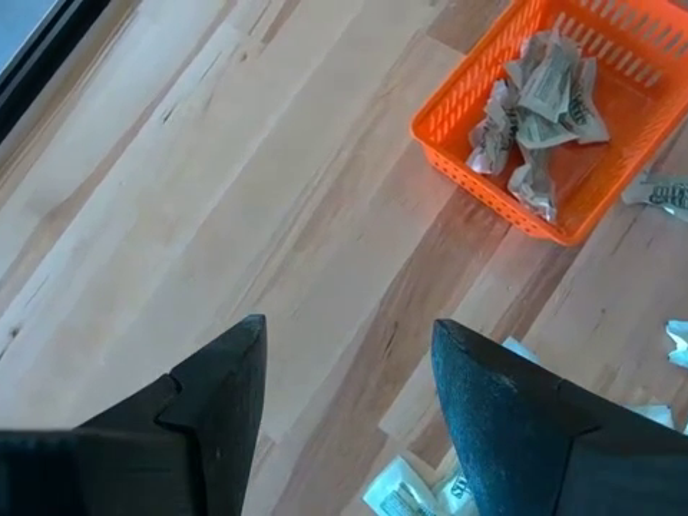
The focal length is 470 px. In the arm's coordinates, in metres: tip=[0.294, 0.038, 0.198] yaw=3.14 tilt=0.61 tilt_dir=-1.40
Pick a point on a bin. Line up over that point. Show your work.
Bin: pixel (628, 115)
Spot straight below the gripper: (366, 366)
Error right in the picture: about 0.179 m
Error up in the picture: about 0.162 m
Picture right, in the arm's axes = (cos(yaw), sin(yaw)) = (cos(3.14), sin(3.14)) = (-1.000, 0.002)
Picture up, in the arm's axes = (-sin(yaw), cos(yaw)) = (-0.002, -1.000)
Move = error right * picture right + error up * picture up = 0.179 * (-1.000, 0.002) + 0.162 * (-0.002, -1.000) = (-0.179, -0.162) m
New position = tip + move = (0.294, 0.038) + (-0.179, -0.162) = (0.115, -0.124) m
Length of the move = sqrt((-0.179)^2 + (-0.162)^2) = 0.241 m
Already lined up (within 0.02 m)? 0.241 >= 0.02, so no
